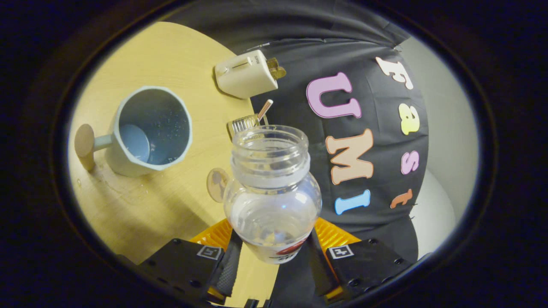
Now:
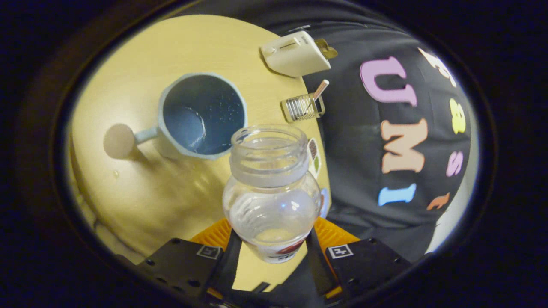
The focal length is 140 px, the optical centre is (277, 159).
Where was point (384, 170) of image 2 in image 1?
[335, 182]
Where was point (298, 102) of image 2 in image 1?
[243, 123]
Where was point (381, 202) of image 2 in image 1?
[338, 212]
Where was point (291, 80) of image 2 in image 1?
[239, 101]
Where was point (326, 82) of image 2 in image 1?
[270, 101]
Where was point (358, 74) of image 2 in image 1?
[305, 93]
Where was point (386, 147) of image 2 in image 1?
[333, 160]
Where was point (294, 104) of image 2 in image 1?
[240, 125]
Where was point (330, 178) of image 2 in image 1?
hidden
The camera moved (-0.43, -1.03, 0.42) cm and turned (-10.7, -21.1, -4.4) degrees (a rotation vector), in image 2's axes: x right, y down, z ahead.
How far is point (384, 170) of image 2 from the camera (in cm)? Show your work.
In image 1: (335, 182)
Lens distortion: too large to triangulate
Depth ≈ 66.7 cm
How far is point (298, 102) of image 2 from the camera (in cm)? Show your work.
In image 1: (243, 123)
Lens distortion: too large to triangulate
Depth ≈ 34.1 cm
